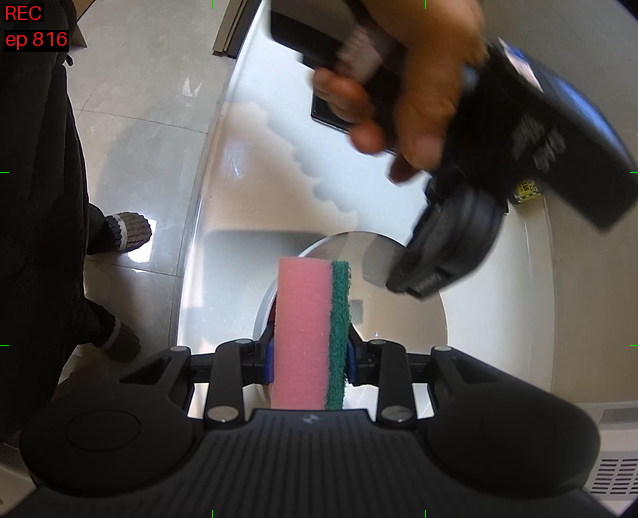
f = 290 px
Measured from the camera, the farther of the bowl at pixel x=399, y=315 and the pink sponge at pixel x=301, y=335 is the bowl.
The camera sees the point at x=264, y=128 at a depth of two hundred sixty-eight millimetres.
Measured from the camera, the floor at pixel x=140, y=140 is one thousand ninety-three millimetres away.
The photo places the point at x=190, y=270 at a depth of two hundred fifteen millimetres.
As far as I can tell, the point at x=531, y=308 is four hundred sixty millimetres from the camera.
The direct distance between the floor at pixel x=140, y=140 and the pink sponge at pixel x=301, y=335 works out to one thousand three hundred fifty-five millimetres.
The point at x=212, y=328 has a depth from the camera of two hundred fifteen millimetres.
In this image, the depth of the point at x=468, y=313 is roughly three hundred fifty-eight millimetres.
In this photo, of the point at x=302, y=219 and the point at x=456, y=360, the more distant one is the point at x=302, y=219.
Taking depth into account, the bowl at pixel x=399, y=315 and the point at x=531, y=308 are four hundred thirty-nine millimetres apart.
